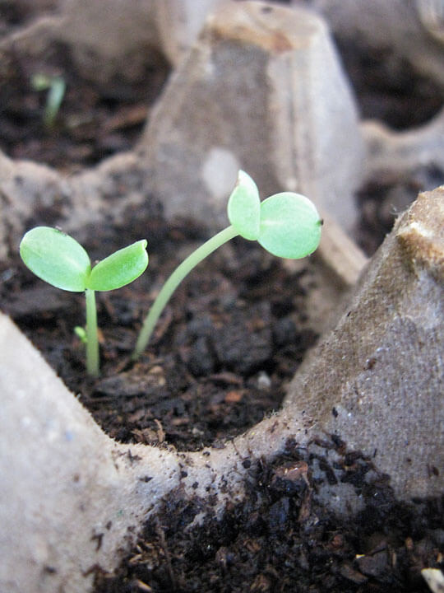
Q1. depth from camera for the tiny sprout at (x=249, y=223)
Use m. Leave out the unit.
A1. 0.13

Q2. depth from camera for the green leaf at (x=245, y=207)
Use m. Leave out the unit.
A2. 0.13

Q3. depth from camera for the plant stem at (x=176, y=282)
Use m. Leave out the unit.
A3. 0.14

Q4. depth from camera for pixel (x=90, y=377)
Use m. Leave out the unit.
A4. 0.15

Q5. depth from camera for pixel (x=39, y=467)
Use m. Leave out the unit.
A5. 0.11

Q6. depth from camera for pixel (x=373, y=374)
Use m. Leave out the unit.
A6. 0.13

